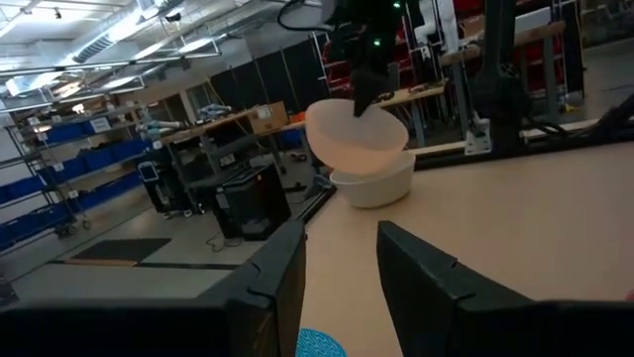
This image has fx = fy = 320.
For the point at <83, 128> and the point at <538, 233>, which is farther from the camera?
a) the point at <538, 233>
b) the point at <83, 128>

b) the point at <83, 128>

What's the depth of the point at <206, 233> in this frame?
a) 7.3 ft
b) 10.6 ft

b) 10.6 ft

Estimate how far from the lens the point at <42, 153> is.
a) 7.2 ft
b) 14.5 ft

b) 14.5 ft

